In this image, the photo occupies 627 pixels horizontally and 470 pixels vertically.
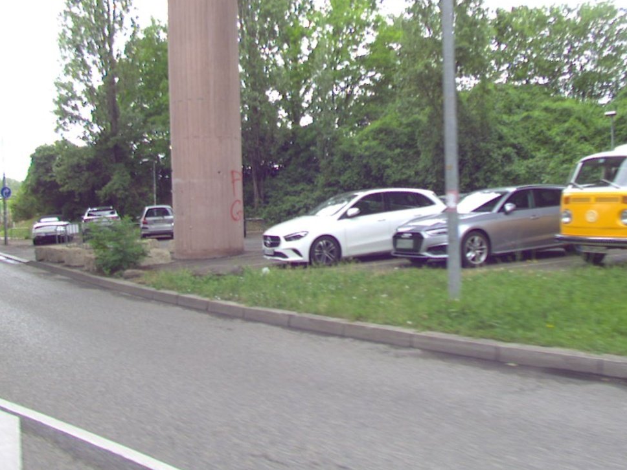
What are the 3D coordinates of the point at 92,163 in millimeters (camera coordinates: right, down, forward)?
(-15320, -4831, 44086)

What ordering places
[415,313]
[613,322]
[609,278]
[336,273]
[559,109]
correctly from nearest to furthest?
[613,322] → [415,313] → [609,278] → [336,273] → [559,109]

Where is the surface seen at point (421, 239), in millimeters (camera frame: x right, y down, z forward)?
(1962, 67, 11806)

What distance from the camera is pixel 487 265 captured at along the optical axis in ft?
35.5

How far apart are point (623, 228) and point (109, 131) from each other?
40.3 metres

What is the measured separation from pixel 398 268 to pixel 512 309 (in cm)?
374

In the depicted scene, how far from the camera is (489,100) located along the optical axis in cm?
3436

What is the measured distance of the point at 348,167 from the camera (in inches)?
1307

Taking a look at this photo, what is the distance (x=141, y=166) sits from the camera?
42.4 meters

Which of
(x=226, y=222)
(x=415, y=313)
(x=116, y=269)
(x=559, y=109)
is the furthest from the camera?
(x=559, y=109)

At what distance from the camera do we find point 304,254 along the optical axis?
42.9 feet

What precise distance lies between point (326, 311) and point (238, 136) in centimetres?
1010

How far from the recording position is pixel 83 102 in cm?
3978

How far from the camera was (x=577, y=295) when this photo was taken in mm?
8055

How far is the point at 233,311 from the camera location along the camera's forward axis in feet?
33.2

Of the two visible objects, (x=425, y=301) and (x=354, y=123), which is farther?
(x=354, y=123)

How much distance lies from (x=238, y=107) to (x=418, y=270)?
9166 mm

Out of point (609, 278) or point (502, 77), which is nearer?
point (609, 278)

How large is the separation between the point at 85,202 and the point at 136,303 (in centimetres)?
3671

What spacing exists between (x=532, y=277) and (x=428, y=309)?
2.02 m

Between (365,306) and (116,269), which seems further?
(116,269)

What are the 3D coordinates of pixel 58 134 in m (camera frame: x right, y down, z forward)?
(-16.79, -6.40, 41.76)

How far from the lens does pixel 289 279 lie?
1111 centimetres
